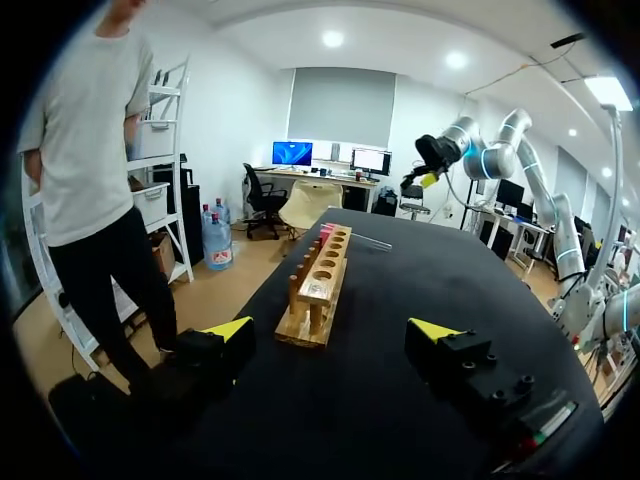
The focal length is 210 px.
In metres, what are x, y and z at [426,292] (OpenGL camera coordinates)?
(0.195, -0.097, -0.385)

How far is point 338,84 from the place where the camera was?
249.7 cm

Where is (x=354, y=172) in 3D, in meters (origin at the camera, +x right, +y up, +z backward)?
(0.336, 0.976, -2.733)

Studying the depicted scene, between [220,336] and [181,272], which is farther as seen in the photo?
[181,272]

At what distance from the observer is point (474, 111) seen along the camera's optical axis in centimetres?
216.7

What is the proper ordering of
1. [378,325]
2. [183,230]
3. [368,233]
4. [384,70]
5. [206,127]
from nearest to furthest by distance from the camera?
[378,325] → [368,233] → [183,230] → [206,127] → [384,70]

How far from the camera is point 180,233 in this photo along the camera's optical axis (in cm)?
127.7

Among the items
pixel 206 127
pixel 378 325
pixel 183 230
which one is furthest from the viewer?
pixel 206 127

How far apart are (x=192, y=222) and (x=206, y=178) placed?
0.72 metres

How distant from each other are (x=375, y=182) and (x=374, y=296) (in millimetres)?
2314

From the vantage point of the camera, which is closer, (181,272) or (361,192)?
(181,272)

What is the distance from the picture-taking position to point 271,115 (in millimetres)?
2709

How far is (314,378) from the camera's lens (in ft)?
0.66

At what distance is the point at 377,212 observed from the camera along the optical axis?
2.76m

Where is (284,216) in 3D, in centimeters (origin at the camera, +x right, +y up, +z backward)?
(-42.0, 26.0, -192.0)

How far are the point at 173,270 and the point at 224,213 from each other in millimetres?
945

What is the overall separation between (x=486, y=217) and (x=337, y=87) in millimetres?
2860

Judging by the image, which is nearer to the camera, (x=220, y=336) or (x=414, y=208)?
(x=220, y=336)

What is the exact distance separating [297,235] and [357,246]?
197.3 cm

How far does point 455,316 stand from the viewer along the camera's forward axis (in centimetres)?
31.8

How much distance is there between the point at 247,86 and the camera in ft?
6.62

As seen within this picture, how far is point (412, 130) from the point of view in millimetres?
2561

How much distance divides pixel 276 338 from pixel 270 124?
3.29 metres
